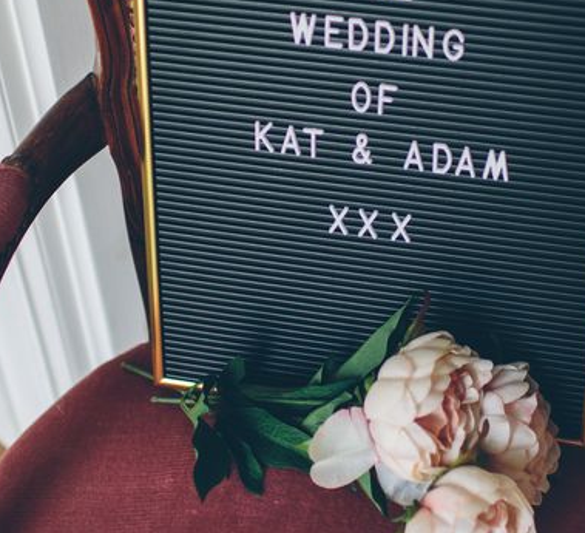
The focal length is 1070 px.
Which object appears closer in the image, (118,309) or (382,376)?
(382,376)

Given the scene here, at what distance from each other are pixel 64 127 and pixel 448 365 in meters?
0.36

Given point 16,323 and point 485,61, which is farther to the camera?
point 16,323

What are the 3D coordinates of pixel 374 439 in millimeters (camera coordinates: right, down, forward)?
(57, 121, 747)

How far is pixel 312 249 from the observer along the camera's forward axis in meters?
0.84

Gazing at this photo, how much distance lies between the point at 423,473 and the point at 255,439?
0.17 metres

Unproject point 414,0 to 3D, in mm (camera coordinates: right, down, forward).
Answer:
(84, -183, 730)

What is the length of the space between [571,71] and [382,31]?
134mm

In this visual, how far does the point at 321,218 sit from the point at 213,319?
14 cm

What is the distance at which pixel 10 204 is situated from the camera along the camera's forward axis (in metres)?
0.78

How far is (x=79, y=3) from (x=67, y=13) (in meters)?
0.02

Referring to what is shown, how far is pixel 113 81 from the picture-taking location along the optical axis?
857 millimetres

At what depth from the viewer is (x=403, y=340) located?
0.81m

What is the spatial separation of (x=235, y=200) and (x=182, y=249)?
0.07 m

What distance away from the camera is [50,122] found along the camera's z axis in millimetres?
851

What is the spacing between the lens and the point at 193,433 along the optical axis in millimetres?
864

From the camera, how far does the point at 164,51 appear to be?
80 cm

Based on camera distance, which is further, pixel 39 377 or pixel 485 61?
pixel 39 377

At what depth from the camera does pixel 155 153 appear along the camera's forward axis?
83 centimetres

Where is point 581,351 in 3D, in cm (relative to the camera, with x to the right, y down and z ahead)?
(23, 7, 83)

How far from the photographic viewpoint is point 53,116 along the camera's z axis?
855mm
